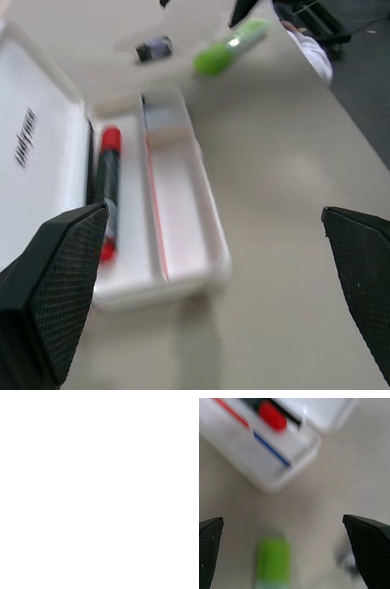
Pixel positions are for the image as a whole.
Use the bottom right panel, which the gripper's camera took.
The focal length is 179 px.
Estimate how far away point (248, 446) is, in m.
0.19
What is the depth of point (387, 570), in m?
0.07
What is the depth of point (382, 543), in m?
0.07
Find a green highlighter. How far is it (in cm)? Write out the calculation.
Pixel: (273, 573)
Edges: (255, 574), (290, 576)
Apparent size = √((290 − 255)² + (576 − 574)²) = 35 px
Actual size ≈ 2.9 cm
Depth = focal length × actual size / apparent size = 179 × 2.9 / 35 = 14.8 cm
